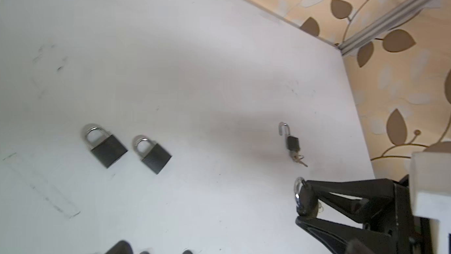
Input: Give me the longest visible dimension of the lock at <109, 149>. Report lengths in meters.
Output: Roughly 0.06 m at its longest.
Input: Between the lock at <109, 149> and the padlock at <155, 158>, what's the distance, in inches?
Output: That's roughly 2 in.
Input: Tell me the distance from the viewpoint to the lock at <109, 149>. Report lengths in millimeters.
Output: The camera is 279 mm from the lock at <109, 149>.
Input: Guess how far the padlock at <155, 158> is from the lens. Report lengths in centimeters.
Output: It's roughly 31 cm from the lens.
